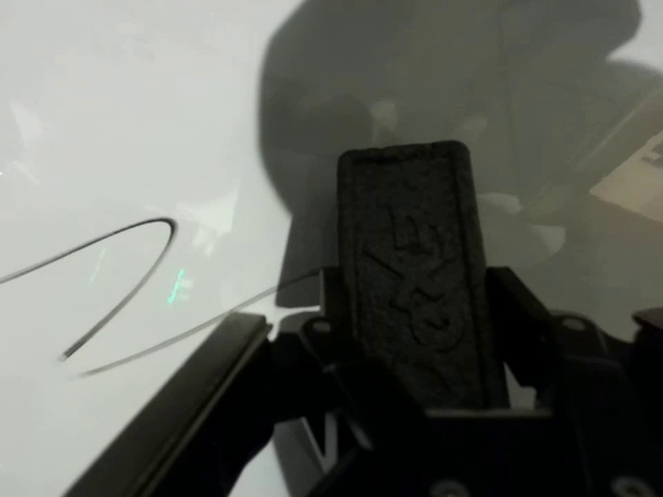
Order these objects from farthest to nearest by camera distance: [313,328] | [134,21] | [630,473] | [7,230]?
[134,21]
[7,230]
[313,328]
[630,473]

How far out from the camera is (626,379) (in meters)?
0.098

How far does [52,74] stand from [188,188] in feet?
0.263

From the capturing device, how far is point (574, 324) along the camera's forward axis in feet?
0.412

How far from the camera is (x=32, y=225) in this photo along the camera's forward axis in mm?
189

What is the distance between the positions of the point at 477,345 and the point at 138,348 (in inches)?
4.63

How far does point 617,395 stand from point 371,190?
0.312 ft

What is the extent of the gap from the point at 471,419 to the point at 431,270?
62mm

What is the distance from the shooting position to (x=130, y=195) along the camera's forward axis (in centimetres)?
20.0

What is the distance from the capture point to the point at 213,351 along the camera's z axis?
11.1 centimetres

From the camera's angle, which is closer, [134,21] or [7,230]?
[7,230]

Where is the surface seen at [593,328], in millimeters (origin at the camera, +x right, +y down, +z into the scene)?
(64, 20, 124)

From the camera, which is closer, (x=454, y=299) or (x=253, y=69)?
(x=454, y=299)

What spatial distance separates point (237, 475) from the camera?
10.8cm

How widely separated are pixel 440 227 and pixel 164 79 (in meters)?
0.142

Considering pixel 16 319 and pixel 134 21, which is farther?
pixel 134 21

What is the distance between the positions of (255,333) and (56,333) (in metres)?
0.103

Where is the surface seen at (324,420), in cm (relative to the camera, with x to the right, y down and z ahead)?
(-0.2, 3.7, 10.9)

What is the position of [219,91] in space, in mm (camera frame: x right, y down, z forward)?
(-49, -69, 223)

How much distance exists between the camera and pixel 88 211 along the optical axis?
0.193 m

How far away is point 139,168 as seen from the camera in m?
0.204

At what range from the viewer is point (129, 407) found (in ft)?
0.572

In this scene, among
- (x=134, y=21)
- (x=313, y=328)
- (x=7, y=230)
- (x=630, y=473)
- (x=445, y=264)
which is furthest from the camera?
(x=134, y=21)
